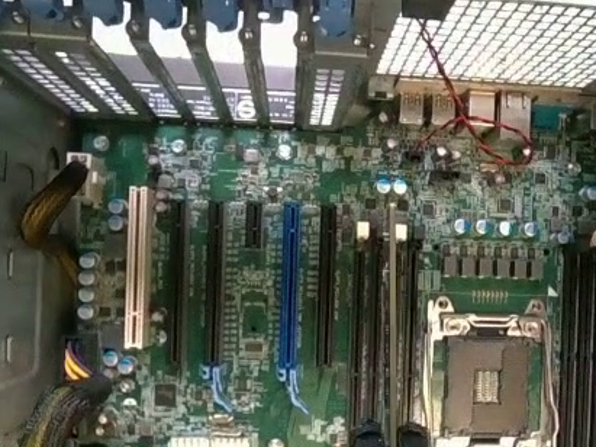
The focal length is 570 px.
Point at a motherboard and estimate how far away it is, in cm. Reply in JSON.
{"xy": [287, 286], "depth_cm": 31.2}
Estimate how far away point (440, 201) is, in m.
0.330
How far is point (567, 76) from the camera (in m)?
0.282
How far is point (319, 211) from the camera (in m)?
0.323
